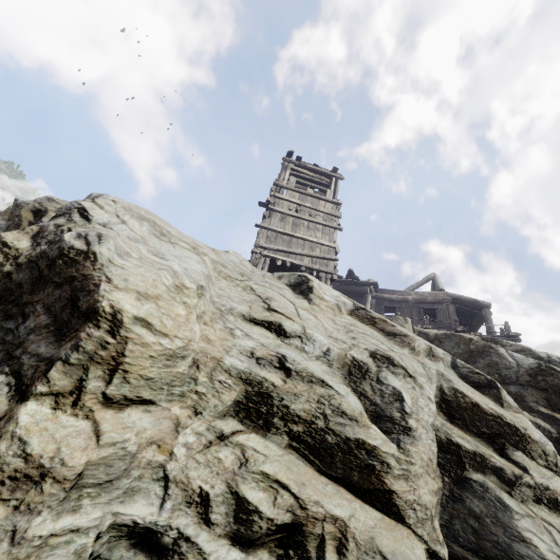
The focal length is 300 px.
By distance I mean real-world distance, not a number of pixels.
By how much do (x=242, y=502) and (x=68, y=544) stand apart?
3.64 ft

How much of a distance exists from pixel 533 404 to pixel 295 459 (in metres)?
6.04

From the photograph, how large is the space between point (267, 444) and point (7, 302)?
2528 millimetres

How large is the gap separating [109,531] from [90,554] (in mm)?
159

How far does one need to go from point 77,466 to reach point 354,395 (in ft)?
8.77

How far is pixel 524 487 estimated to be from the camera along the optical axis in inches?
149

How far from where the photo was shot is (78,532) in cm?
174

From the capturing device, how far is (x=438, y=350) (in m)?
5.01

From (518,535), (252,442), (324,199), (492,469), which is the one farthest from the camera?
(324,199)

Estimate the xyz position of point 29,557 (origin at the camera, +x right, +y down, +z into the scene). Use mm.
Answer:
(-1275, 1414, 1531)

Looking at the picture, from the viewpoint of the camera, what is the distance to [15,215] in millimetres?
4602

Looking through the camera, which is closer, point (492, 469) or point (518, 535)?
point (518, 535)

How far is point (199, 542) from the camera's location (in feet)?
6.98

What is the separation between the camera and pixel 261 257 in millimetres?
13005

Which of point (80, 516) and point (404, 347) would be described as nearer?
point (80, 516)

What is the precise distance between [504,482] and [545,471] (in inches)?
29.2

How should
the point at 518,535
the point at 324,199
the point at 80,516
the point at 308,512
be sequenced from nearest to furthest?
1. the point at 80,516
2. the point at 308,512
3. the point at 518,535
4. the point at 324,199

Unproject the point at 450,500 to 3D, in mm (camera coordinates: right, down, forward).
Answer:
(2106, 2726, 3721)

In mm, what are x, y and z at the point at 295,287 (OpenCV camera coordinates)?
(261, 117, 5065)

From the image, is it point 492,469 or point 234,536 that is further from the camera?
point 492,469

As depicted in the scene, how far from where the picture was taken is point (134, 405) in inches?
88.4

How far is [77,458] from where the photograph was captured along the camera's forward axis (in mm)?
1771

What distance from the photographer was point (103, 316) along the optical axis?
201 centimetres
